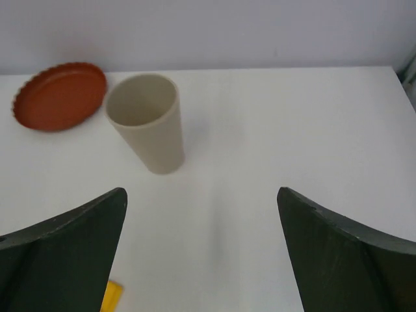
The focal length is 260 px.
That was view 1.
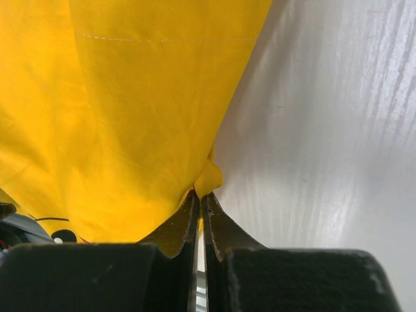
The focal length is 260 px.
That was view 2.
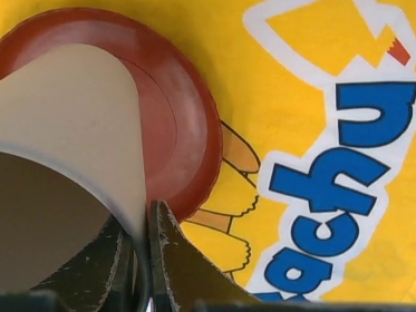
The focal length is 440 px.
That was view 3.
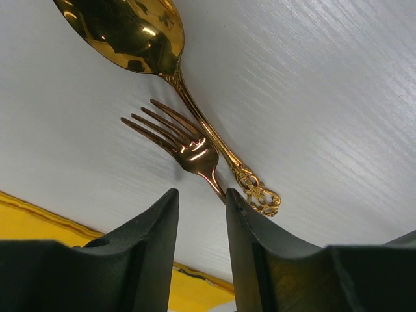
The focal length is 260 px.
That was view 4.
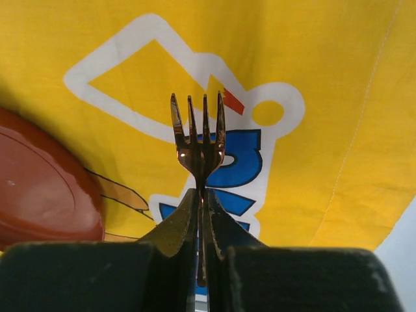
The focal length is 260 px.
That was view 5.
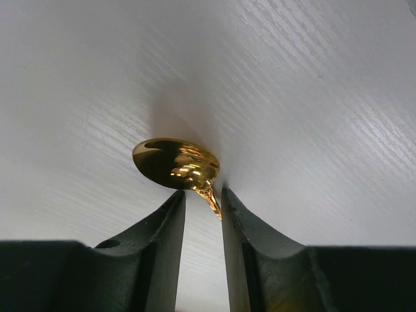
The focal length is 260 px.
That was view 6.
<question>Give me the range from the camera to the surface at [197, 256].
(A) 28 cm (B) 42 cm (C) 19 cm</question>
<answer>C</answer>
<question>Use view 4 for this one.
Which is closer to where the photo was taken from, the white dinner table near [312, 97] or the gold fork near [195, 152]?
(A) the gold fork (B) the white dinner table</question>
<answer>B</answer>
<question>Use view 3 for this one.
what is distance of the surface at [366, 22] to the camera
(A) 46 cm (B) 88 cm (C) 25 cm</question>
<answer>C</answer>
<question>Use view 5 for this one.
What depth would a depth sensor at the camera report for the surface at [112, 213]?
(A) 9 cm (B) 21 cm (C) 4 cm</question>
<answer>B</answer>
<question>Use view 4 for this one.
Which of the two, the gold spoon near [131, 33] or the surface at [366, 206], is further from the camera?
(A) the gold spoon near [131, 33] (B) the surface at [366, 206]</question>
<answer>B</answer>
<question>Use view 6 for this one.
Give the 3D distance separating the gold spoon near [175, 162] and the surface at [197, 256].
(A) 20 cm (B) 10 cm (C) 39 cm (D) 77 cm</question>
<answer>B</answer>
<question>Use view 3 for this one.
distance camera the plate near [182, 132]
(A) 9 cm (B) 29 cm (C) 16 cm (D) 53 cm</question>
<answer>B</answer>
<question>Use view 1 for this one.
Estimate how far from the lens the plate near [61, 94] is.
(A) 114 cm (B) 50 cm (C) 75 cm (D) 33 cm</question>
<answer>B</answer>
